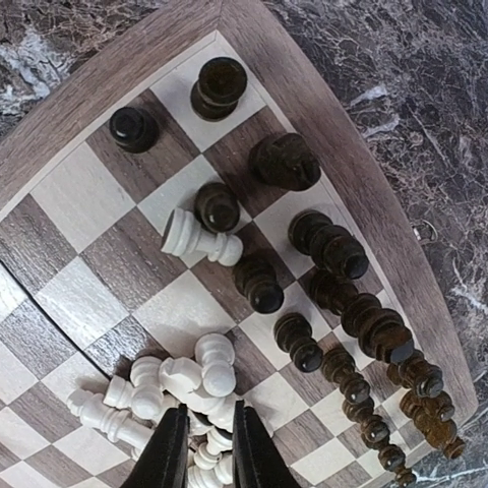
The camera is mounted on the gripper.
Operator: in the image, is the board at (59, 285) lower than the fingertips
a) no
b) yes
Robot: a
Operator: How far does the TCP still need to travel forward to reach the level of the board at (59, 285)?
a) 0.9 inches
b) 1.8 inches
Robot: b
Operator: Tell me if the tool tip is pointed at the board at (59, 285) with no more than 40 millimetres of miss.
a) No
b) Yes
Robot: a
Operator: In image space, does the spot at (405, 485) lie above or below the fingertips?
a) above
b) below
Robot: b
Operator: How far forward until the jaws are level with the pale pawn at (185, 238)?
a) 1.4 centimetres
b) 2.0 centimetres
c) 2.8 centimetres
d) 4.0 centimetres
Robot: d
